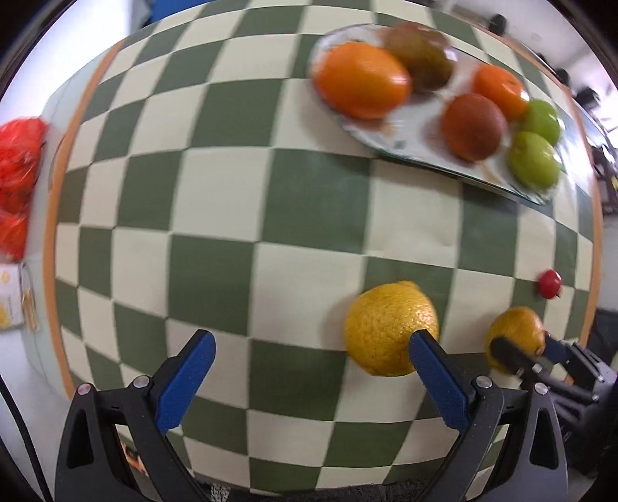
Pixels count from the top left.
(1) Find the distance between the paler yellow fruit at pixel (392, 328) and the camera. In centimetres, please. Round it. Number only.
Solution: 13
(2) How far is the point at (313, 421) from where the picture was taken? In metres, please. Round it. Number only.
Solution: 0.18
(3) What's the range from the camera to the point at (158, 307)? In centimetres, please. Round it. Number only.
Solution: 18
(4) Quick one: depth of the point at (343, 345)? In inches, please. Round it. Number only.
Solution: 7
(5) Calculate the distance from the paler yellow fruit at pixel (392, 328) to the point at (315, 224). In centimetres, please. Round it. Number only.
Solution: 9
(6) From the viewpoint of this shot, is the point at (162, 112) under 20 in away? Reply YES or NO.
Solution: YES
